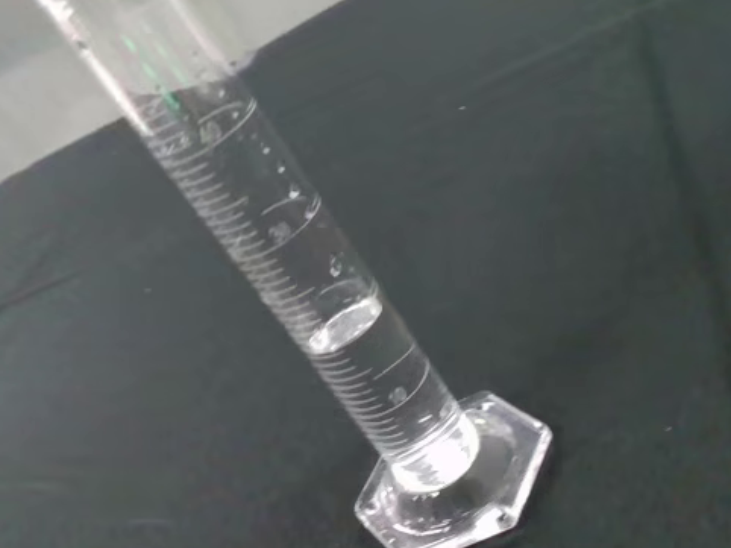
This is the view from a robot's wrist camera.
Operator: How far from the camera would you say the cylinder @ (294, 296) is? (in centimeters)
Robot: about 23.4 cm
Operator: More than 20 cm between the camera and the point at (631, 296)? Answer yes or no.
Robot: yes
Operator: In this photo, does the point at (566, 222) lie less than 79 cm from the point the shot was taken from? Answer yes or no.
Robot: yes
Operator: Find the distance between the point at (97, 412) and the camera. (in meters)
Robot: about 0.442 m
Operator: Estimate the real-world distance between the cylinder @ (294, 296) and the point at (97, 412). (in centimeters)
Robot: about 24.2 cm
